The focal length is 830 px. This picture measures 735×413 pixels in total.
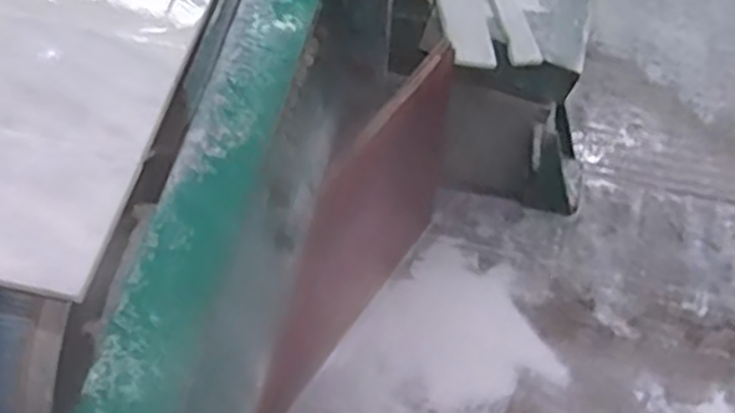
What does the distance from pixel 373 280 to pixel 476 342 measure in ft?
0.60

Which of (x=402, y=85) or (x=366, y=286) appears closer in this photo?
(x=402, y=85)

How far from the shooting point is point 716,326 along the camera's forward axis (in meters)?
1.29

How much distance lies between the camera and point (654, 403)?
1235 millimetres

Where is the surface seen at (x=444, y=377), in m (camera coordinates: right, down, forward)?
(0.114, 0.253, 1.249)

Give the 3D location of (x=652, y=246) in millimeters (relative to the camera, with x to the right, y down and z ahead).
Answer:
(468, 66, 1383)

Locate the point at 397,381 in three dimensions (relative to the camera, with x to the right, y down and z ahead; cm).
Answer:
(4.4, 25.8, 124.2)

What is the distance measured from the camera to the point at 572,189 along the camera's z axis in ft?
4.66

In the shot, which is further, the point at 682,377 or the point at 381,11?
the point at 682,377

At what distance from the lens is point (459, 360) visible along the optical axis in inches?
49.74

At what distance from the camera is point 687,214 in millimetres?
1423

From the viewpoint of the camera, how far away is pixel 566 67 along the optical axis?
1.13 meters

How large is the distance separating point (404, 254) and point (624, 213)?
389 millimetres

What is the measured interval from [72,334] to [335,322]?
2.365 feet

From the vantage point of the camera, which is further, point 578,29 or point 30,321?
point 578,29

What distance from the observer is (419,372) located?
1.25 meters

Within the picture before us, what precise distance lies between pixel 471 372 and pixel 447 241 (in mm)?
221

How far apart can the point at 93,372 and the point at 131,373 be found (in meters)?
0.02

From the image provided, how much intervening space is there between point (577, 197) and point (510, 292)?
0.738 feet

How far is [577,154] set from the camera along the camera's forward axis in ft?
4.82

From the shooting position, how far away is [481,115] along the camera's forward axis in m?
1.27

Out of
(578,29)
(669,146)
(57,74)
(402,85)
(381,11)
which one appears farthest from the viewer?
(669,146)

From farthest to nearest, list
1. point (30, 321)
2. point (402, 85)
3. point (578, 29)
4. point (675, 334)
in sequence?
point (675, 334), point (578, 29), point (402, 85), point (30, 321)
